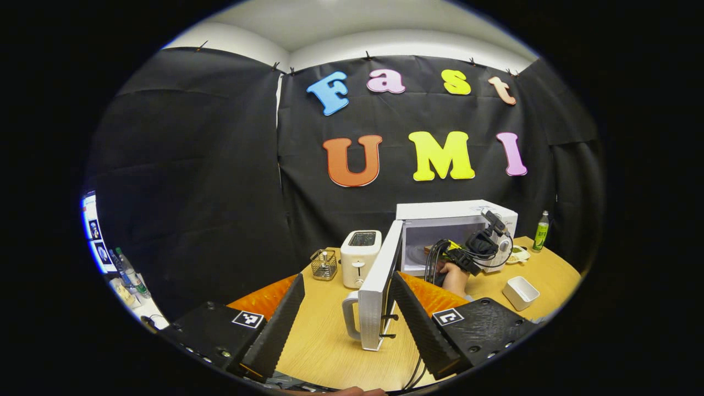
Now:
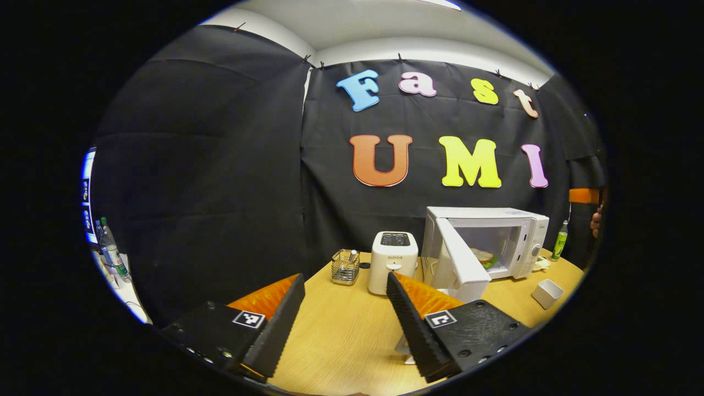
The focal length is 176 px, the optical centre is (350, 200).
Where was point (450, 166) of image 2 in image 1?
[421, 161]
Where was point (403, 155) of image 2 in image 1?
[374, 155]
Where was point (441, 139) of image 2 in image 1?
[411, 136]
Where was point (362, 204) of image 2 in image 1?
[340, 204]
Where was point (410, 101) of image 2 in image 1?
[378, 100]
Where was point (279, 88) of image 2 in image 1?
[251, 101]
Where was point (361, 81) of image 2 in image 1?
[330, 84]
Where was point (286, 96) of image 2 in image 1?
[259, 108]
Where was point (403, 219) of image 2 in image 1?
[379, 215]
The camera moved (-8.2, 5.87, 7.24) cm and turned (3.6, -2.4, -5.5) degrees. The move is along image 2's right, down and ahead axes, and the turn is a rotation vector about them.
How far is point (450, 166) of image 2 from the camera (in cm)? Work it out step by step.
Same point in image 1: (421, 161)
Lens distortion: too large to triangulate
Estimated depth ≈ 77.8 cm
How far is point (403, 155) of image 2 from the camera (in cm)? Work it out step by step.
Same point in image 1: (374, 155)
Lens distortion: too large to triangulate
Estimated depth ≈ 83.8 cm
